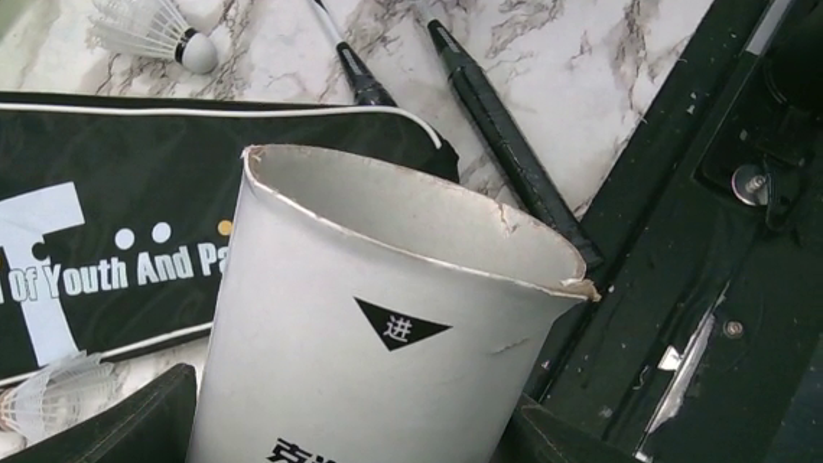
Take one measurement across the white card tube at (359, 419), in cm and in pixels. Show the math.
Physical span: about 5.5 cm
Endpoints: (202, 390), (496, 445)
Span in pixels = sqrt((496 - 202)^2 + (445 - 390)^2) = 299 px
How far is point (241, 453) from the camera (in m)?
0.096
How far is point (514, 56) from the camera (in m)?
0.402
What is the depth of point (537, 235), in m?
0.114
